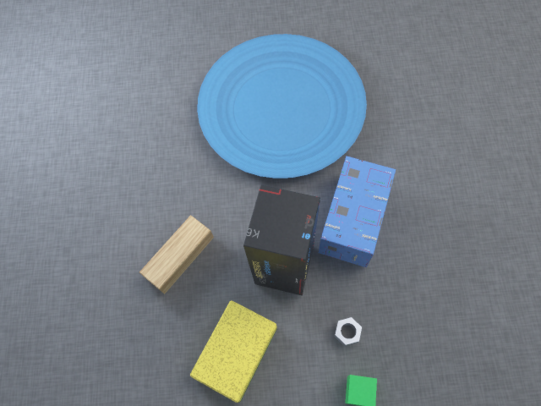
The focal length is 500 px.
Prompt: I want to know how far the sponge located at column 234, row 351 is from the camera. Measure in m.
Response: about 0.648 metres

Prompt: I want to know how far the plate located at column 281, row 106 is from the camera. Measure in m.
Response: about 0.815 metres

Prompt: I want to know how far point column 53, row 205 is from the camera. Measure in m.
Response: about 0.768 metres

